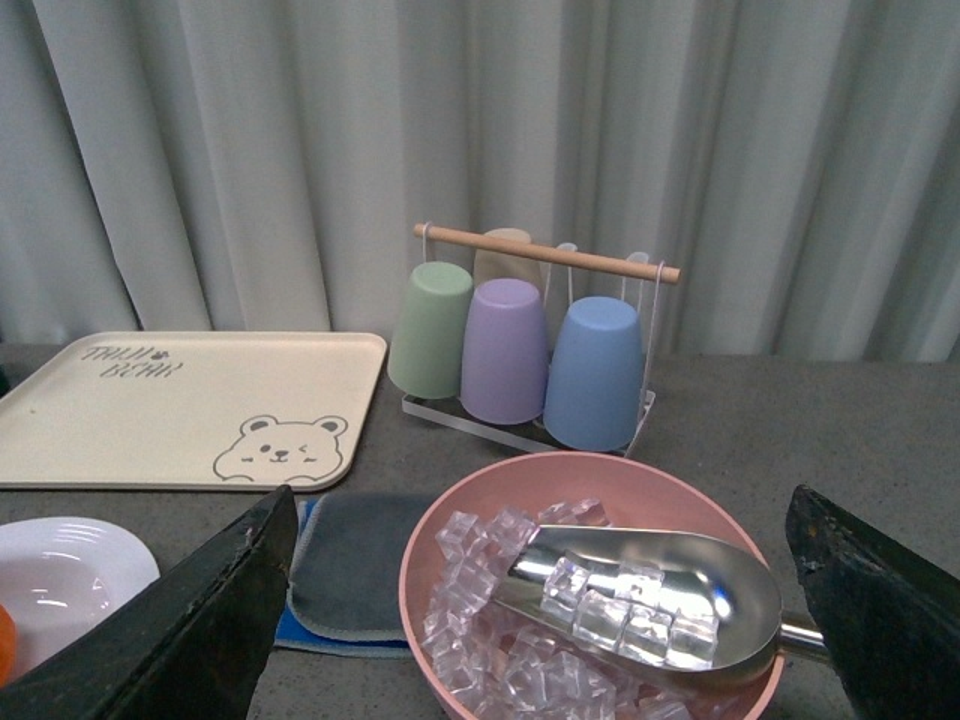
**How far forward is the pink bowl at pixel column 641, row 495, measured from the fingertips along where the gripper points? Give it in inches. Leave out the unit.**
8.8

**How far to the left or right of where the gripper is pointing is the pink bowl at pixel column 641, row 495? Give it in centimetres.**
9.7 to the right

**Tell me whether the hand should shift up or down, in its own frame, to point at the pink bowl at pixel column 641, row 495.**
down

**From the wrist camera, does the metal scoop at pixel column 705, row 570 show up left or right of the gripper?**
right

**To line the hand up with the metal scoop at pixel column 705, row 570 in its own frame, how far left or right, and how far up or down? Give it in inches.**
4.4 to the right and 7.1 down

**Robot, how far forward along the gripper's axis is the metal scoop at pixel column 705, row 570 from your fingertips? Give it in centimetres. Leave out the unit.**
14.3

